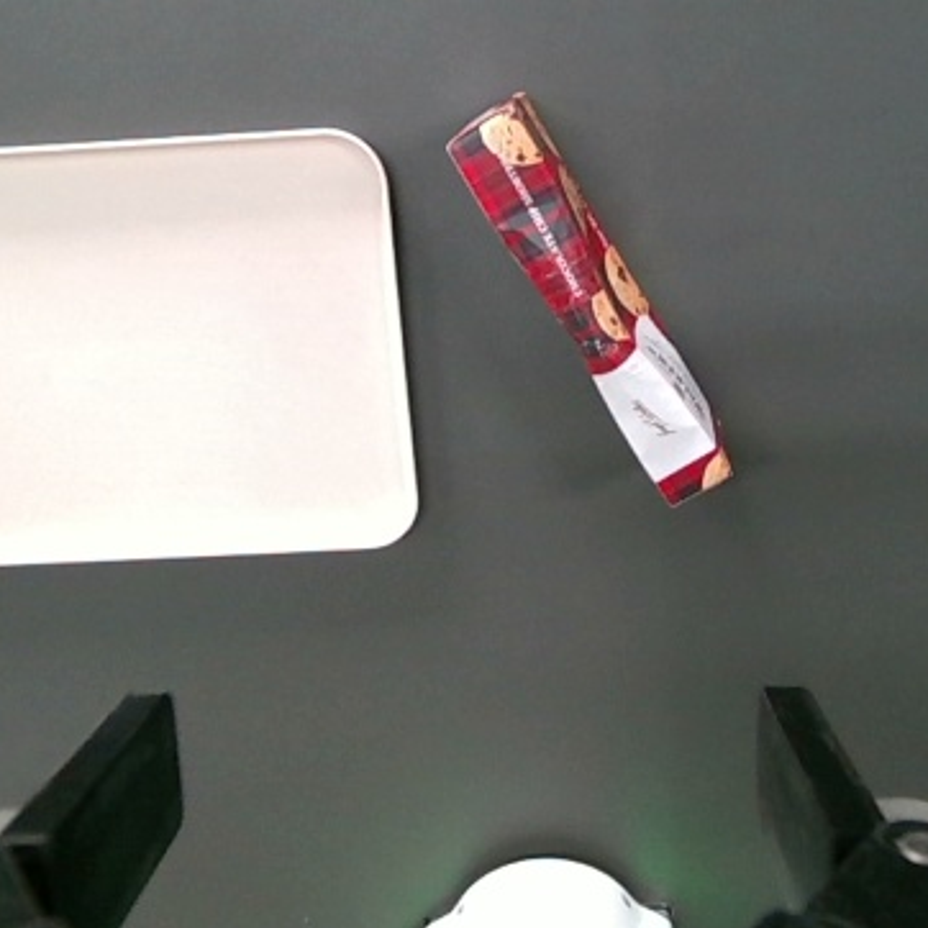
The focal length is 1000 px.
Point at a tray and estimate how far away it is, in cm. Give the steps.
Pixel: (91, 352)
Edges: (72, 145), (95, 560)
Apparent size = sqrt((95 - 72)**2 + (560 - 145)**2) = 416 px
Real size ~ 25.7 cm
Depth = focal length * real size / apparent size = 1000 * 25.7 / 416 = 61.8 cm
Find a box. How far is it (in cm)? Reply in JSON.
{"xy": [590, 298], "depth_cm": 50.5}
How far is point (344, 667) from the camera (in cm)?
65.2
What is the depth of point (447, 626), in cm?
64.2
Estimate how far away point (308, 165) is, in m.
0.560
